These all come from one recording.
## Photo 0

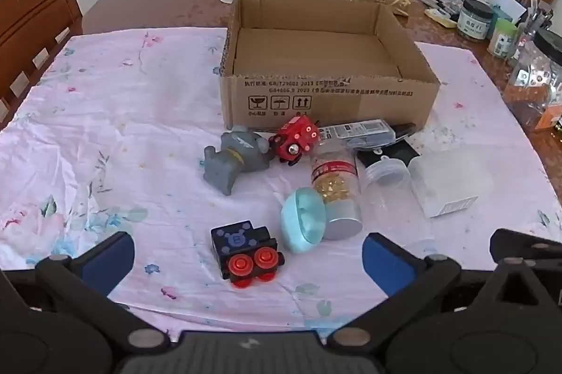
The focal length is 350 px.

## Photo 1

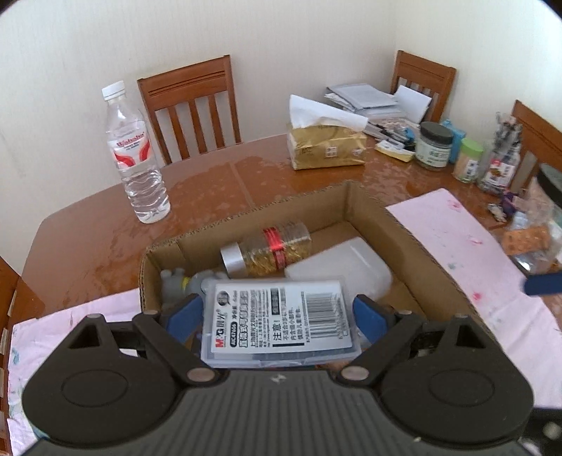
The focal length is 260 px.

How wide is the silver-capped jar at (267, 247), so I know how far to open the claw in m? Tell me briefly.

About 0.046 meters across.

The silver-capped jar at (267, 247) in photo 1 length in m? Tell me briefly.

0.091 meters, roughly.

